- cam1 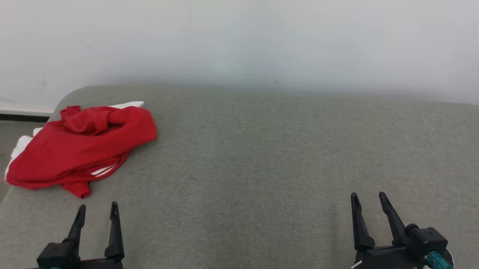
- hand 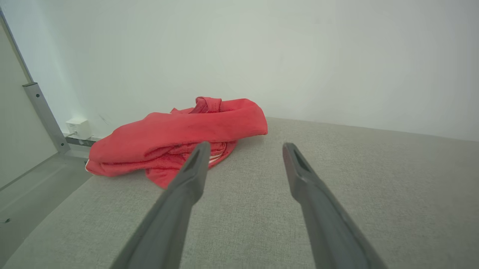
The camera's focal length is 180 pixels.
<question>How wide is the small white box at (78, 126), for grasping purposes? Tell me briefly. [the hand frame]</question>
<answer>About 9.8 centimetres across.</answer>
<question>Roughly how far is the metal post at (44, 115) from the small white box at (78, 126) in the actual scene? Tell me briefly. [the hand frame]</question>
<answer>I get 13.1 centimetres.</answer>
